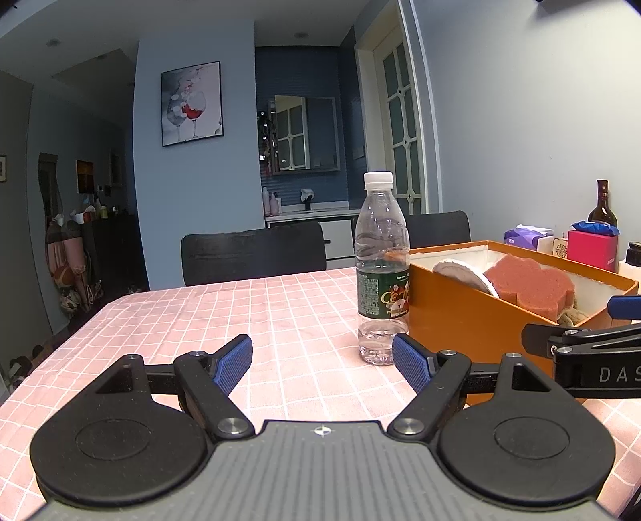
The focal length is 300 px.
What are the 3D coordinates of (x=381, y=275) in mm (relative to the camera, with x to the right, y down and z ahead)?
(62, 7, 325)

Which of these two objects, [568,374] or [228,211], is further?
[228,211]

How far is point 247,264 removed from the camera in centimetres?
82.0

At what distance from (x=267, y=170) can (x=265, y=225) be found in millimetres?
661

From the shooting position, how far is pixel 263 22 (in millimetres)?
1752

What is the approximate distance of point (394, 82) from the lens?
175.7cm

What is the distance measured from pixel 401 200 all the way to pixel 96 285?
114.81 inches

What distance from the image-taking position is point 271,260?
83.4 cm

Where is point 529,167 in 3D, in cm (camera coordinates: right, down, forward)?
(69.3, -34.1, 79.7)

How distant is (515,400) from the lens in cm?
6.1

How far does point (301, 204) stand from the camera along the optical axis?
2655 millimetres

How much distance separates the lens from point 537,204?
804 mm

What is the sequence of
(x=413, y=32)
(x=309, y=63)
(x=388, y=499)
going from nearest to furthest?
(x=388, y=499) < (x=413, y=32) < (x=309, y=63)

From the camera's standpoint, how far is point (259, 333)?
46.8cm

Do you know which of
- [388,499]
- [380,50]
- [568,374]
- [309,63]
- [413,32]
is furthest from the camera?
[309,63]

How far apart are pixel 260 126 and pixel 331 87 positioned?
0.898 meters

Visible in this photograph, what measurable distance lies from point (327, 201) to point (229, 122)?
46.39 inches

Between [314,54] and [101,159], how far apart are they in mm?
2887

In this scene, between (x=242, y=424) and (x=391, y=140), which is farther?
(x=391, y=140)

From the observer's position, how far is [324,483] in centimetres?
4.4

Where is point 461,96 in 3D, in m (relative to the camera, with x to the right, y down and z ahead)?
(0.593, -0.746, 1.048)

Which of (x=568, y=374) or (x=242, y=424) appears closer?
(x=242, y=424)

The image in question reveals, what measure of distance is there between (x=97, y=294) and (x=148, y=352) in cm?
278.9
